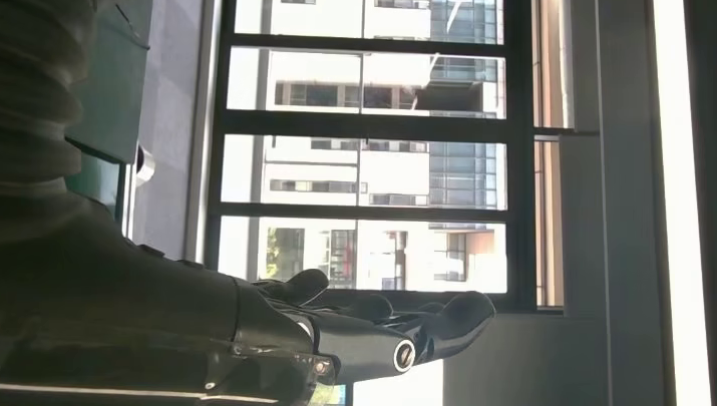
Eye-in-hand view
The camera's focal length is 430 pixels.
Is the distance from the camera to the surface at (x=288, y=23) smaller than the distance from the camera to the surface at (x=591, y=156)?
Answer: Nope.
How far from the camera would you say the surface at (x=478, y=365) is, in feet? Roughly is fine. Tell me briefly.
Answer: About 8 feet.
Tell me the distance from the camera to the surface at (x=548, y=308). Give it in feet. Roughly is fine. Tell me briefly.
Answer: Roughly 8 feet from the viewpoint.
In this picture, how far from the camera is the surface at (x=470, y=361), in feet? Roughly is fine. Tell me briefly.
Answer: Maybe 8 feet.
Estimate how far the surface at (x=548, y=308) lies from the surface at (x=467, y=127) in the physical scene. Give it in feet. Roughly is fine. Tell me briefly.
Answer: 4 feet or so.
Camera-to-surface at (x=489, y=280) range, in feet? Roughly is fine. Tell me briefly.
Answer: About 8 feet from the camera.
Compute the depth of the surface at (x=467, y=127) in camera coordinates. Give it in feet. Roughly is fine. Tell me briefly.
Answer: 8 feet.
